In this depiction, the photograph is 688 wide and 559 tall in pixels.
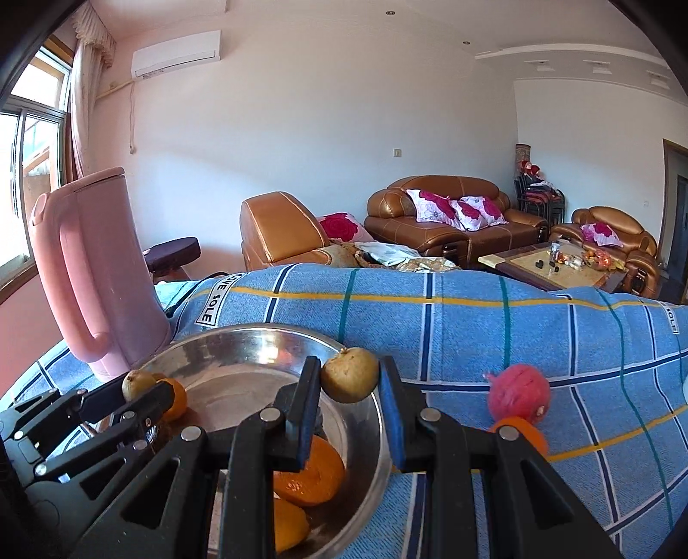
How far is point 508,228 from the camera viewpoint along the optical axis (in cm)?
231.4

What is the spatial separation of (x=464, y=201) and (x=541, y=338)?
267.0cm

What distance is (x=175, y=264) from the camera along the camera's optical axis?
1512mm

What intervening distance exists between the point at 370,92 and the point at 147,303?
2746 mm

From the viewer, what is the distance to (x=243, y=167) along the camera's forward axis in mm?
1910

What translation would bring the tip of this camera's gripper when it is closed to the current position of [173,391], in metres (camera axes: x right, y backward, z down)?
(-0.110, -0.002, 0.024)

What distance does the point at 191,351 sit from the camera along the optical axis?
223 millimetres

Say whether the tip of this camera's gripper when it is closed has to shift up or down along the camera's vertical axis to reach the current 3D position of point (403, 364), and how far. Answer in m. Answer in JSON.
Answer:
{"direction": "down", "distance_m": 0.024}

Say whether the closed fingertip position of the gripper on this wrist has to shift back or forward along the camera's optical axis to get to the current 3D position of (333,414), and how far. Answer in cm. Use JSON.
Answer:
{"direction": "forward", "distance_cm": 6.2}

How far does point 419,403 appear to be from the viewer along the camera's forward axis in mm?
87

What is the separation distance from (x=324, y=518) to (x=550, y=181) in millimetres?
4514

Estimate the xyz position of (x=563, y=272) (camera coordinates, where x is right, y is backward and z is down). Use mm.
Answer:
(1260, -1149, -135)

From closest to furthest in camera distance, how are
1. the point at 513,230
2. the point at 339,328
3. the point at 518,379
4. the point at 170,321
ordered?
the point at 518,379, the point at 339,328, the point at 170,321, the point at 513,230

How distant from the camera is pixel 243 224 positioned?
1584 millimetres

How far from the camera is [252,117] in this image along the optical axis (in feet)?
5.765

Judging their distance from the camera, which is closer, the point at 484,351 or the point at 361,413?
the point at 361,413

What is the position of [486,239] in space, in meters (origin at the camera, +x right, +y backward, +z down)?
(1.192, -2.009, -0.483)

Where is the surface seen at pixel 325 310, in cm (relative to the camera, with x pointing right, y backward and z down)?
(-2.0, -25.2, 1.4)

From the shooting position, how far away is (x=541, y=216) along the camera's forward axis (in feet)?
8.985

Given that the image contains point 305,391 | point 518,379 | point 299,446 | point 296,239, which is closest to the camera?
point 299,446

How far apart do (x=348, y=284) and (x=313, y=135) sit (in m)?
2.296

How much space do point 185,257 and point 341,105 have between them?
190.3 cm

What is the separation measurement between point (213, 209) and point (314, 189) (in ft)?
3.021

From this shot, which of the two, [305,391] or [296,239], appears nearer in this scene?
[305,391]

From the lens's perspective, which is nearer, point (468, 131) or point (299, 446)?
point (299, 446)

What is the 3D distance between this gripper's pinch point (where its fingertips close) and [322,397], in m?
0.091

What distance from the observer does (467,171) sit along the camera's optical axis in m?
2.834
